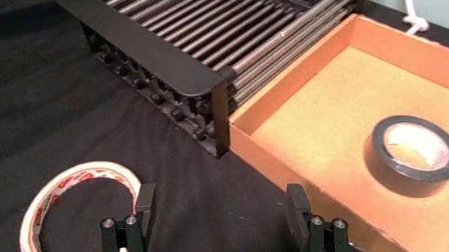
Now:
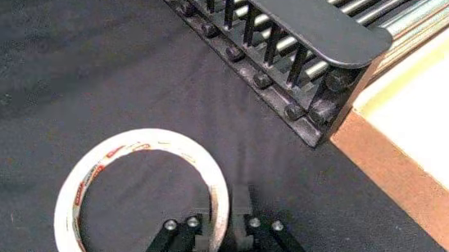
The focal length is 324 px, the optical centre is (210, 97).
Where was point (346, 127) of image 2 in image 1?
[233, 137]
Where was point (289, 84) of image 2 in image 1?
[193, 114]
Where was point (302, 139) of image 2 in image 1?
[209, 152]
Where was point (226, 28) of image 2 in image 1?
[147, 80]
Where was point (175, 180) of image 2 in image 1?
[113, 197]
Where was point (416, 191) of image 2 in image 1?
[281, 172]
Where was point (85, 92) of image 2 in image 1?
[44, 145]
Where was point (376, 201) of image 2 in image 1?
[261, 186]
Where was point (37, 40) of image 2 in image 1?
[5, 112]
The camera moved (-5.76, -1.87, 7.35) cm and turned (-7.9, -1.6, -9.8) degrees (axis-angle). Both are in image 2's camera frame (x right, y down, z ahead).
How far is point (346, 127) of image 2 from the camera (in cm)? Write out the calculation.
Match in image 1: (233, 137)
Lens distortion: small
With the camera's turn undone = (233, 137) rotated by (7.9, 1.6, 9.8) degrees = (239, 96)
Disparity in x = 239 - 346 = -107 px
Pixels from centre = 239 - 210 = 29 px
Depth = (focal length × move right - pixels from centre × move ahead) / disparity = (324 × (-5.76) - 29 × 7.35) / (-107) = (-1866.24 - 213.15) / (-107) = -2079.39 / (-107) = 19.4 cm
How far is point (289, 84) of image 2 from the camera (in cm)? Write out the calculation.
Match in image 1: (193, 114)
Lens distortion: small
With the camera's turn undone = (193, 114) rotated by (7.9, 1.6, 9.8) degrees = (203, 67)
Disparity in x = 203 - 289 = -86 px
Pixels from centre = 203 - 210 = -7 px
Depth = (focal length × move right - pixels from centre × move ahead) / disparity = (324 × (-5.76) - (-7) × 7.35) / (-86) = (-1866.24 - (-51.45)) / (-86) = -1814.79 / (-86) = 21.1 cm
